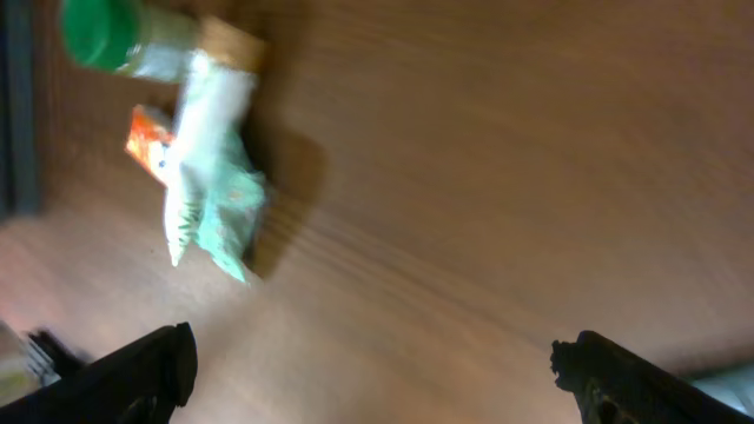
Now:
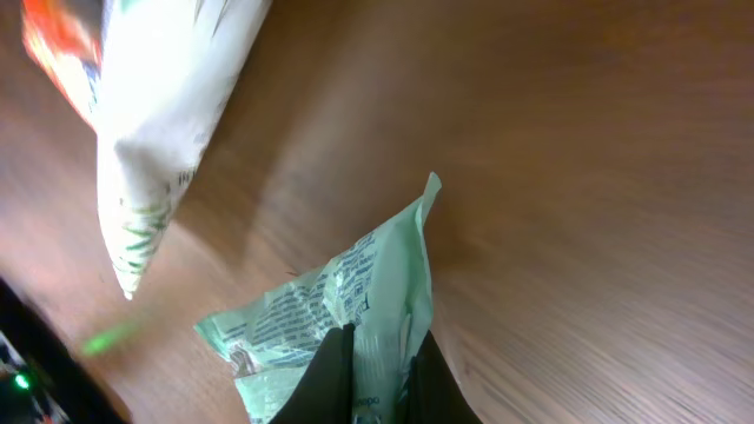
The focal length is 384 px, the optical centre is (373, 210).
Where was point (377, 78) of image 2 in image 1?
[295, 123]
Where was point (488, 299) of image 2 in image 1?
[353, 208]
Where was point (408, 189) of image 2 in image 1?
[313, 167]
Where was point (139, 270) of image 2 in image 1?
[184, 244]
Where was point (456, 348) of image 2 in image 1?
[347, 241]
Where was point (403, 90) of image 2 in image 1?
[305, 125]
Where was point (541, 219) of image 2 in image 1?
[362, 162]
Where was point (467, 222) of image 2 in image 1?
[338, 173]
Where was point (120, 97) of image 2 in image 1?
[185, 144]
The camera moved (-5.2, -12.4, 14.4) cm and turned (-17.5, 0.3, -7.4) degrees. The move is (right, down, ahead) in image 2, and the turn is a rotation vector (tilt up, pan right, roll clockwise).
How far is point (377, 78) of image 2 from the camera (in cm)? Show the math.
In image 1: (295, 123)
Lens distortion: small
With the camera's turn undone = (295, 123) rotated by (17.5, -0.3, 7.4) degrees = (304, -25)
Parallax in y = -25 - 78 = -103 px
Pixels from centre = -25 - 210 = -235 px
Depth = (focal length * move down - pixels from centre * move ahead) / parallax = (384 * (-12.4) - (-235) * 14.4) / (-103) = (-4761.6 - (-3384)) / (-103) = -1377.6 / (-103) = 13.4 cm
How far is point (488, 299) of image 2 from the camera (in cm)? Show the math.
In image 1: (353, 208)
Lens distortion: small
With the camera's turn undone = (353, 208) rotated by (17.5, -0.3, 7.4) degrees = (358, 84)
Parallax in y = 84 - 299 = -215 px
Pixels from centre = 84 - 210 = -126 px
Depth = (focal length * move down - pixels from centre * move ahead) / parallax = (384 * (-12.4) - (-126) * 14.4) / (-215) = (-4761.6 - (-1814.4)) / (-215) = -2947.2 / (-215) = 13.7 cm
